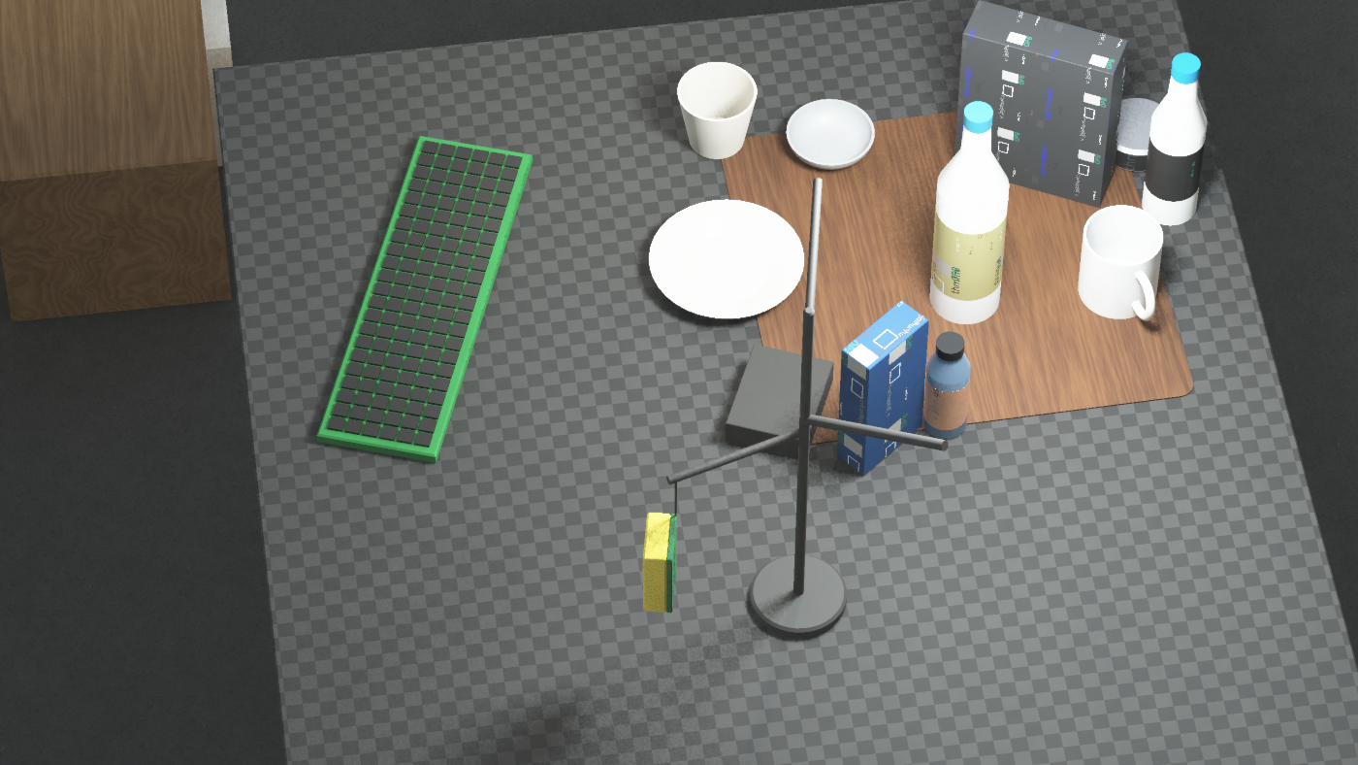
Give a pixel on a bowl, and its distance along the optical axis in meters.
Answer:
(830, 134), 5.580 meters

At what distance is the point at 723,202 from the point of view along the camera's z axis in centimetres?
549.6

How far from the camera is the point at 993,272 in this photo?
536.4cm

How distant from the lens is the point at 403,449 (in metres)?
5.292

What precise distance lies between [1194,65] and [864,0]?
5.348ft

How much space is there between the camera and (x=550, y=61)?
5.656 m

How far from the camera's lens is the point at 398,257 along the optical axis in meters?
5.452

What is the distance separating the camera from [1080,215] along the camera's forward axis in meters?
5.513

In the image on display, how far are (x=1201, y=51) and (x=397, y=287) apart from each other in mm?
1809

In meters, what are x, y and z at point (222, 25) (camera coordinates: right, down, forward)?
(-0.599, -0.468, 6.576)

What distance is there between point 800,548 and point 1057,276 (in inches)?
21.04

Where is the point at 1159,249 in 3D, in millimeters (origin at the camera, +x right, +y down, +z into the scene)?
(514, -142, 5366)

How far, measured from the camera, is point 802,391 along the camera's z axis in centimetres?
491.2

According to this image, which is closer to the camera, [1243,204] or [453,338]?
[453,338]

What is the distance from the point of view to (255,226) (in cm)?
550.1

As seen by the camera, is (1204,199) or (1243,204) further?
(1243,204)

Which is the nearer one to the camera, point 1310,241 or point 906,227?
point 906,227

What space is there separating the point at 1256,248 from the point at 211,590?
1.468 m
